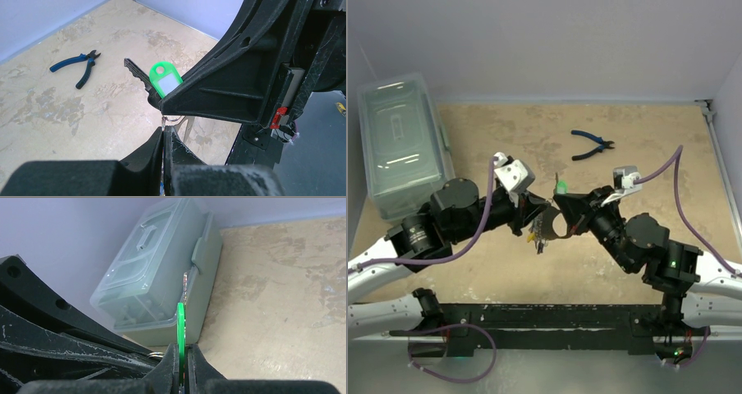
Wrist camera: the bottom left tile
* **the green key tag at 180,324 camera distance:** 12.4cm.
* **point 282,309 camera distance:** 50.5cm.
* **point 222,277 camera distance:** 68.6cm.
